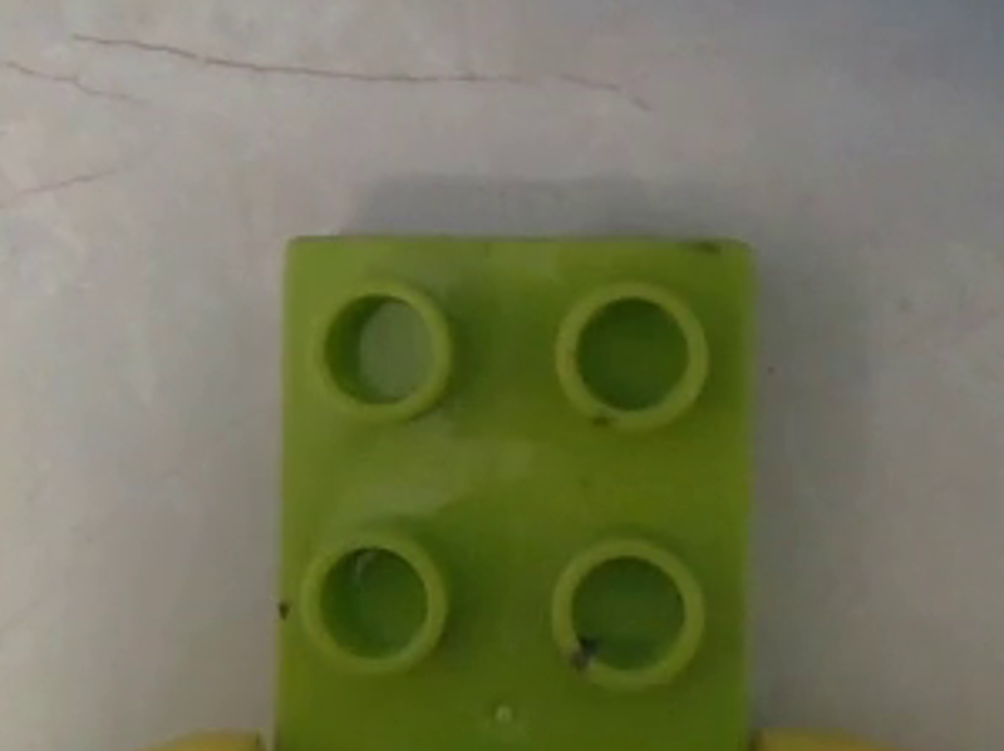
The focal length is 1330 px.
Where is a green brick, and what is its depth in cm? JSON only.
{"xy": [486, 749], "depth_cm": 8.5}
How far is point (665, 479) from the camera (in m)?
0.085
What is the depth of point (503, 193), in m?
0.098
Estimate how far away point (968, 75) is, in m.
0.095
